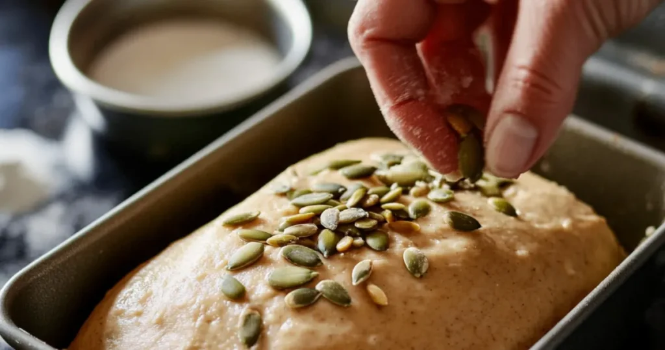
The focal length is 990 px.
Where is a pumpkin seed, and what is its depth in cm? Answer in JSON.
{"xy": [291, 276], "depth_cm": 29.5}
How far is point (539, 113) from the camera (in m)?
0.277
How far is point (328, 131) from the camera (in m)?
0.407
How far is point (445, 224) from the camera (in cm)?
31.8
